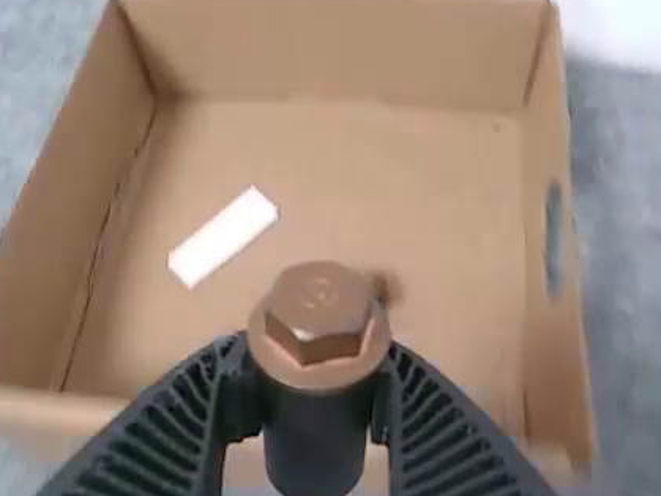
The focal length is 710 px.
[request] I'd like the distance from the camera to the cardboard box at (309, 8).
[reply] 12.1 inches
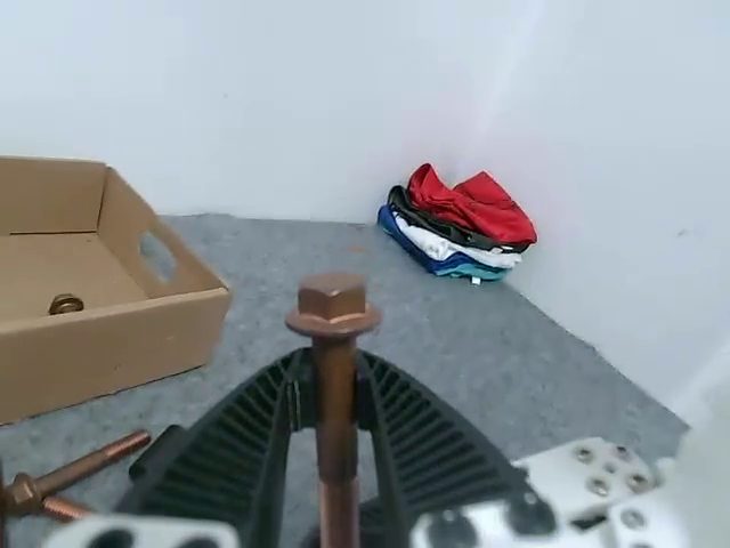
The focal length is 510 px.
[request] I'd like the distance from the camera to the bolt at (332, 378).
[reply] 4.5 inches
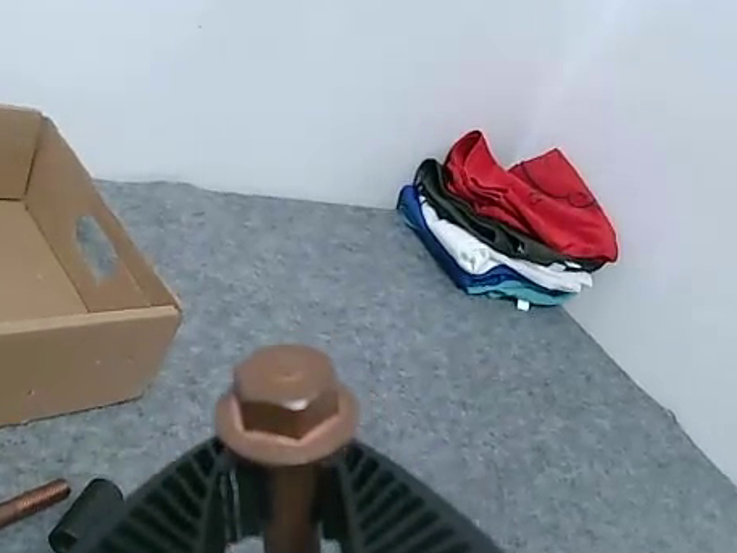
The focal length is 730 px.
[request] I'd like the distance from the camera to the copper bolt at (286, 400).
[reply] 4.1 inches
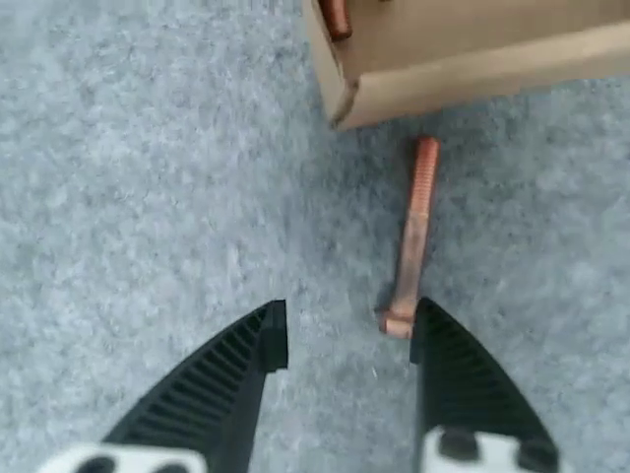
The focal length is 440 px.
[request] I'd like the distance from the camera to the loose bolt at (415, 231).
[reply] 6.6 inches
